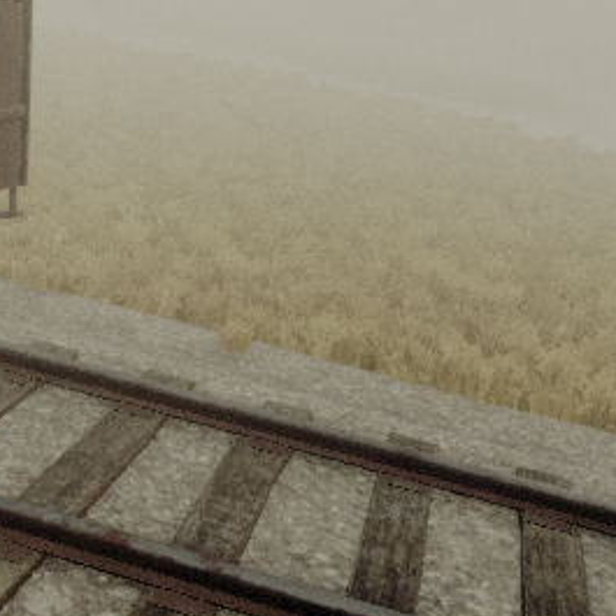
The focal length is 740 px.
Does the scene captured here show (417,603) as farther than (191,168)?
No

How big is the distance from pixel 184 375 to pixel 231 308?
5.91 feet

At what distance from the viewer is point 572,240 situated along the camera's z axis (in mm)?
13231

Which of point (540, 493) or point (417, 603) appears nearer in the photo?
point (417, 603)

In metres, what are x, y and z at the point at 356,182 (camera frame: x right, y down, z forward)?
(1.02, -2.57, 14.91)

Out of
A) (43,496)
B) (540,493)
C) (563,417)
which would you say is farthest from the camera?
(563,417)

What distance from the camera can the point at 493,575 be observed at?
4518 mm

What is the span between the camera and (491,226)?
1326cm

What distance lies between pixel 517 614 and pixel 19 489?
302 centimetres

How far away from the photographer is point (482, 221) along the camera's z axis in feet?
42.7

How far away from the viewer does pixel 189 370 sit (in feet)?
20.7

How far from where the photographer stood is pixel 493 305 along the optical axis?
32.4 ft

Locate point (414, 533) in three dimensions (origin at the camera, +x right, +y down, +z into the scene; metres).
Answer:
(0.68, 1.40, 4.68)

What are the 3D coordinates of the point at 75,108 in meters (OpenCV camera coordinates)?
(-5.19, -4.54, 16.85)

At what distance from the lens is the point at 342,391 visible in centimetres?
663

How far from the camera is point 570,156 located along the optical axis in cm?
2331

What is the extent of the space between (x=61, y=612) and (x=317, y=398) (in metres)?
2.95

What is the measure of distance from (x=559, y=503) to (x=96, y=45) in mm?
29577

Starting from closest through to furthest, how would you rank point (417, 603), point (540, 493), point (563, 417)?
point (417, 603) → point (540, 493) → point (563, 417)

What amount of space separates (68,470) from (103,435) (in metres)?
0.43

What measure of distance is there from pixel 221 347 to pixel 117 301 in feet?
7.19

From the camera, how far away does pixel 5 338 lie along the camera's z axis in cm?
629

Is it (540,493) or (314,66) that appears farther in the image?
(314,66)
